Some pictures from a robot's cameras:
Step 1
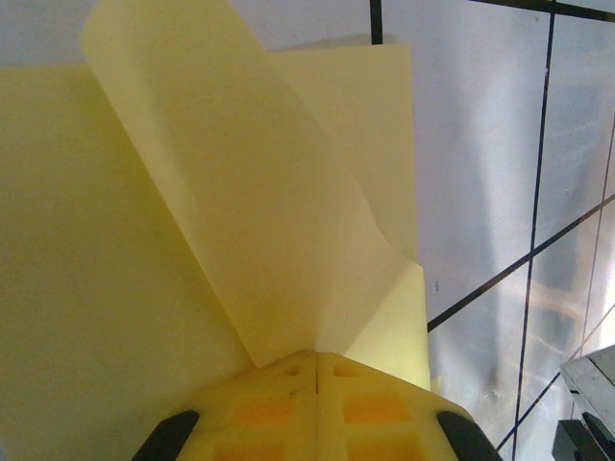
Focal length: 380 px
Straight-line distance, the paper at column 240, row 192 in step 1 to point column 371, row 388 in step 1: 4.5 cm.
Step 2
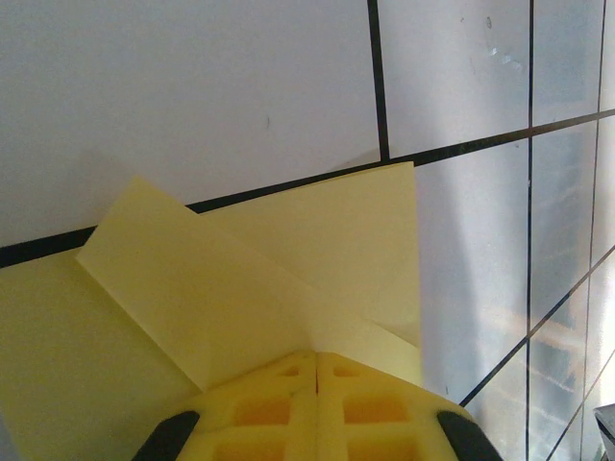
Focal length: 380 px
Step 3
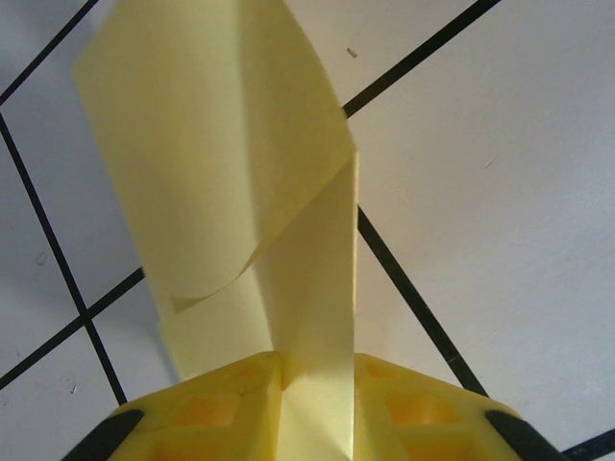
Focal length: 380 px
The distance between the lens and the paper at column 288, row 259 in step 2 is 8.7 cm.
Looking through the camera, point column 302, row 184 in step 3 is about 10.4 cm away.
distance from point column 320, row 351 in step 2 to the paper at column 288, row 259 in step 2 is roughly 2.7 cm
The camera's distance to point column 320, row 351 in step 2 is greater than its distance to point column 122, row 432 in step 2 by 2.9 cm.
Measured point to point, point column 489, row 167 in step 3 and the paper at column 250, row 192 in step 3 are 6.4 cm apart.
